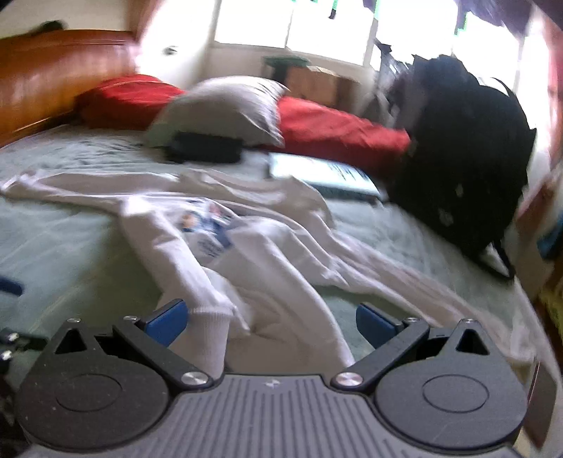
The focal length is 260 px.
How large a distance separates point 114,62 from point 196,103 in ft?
3.500

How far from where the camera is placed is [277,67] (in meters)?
1.655

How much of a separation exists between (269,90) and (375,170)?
566 mm

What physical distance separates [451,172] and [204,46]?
8.654ft

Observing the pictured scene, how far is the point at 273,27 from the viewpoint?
192.4 cm

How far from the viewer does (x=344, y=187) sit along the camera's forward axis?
23.03 inches

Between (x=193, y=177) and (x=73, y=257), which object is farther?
(x=193, y=177)

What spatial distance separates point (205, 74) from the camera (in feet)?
7.469

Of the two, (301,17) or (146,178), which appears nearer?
(146,178)

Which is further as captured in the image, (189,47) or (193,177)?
(189,47)

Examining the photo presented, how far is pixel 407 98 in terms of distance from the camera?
1382 millimetres

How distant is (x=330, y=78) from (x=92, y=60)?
5.121 ft

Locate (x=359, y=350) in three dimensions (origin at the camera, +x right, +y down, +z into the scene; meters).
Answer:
(0.091, 0.114, 0.249)

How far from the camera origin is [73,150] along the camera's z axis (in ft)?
2.023

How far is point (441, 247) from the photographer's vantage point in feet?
1.597

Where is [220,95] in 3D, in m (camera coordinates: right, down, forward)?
(-0.169, -0.476, 0.746)

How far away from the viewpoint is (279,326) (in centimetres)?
22.3

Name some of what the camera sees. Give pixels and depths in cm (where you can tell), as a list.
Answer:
- wooden headboard (52, 70)
- shirt (267, 254): 25.2 cm
